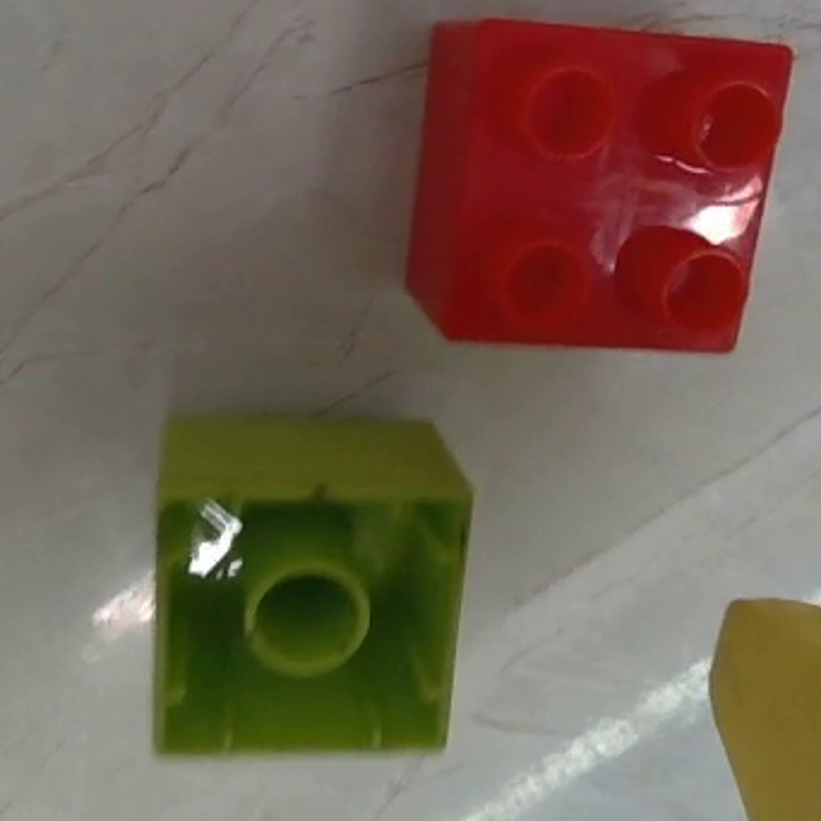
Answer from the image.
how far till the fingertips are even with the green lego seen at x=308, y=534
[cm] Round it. About 1 centimeter
